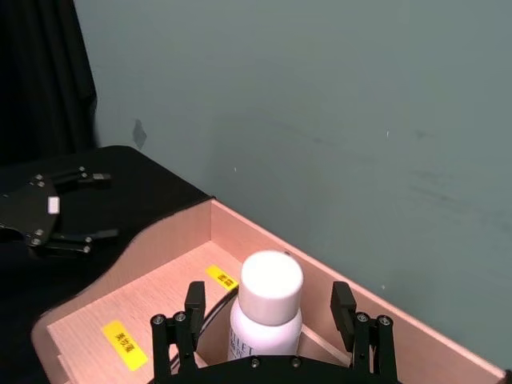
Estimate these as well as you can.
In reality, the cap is three centimetres wide.
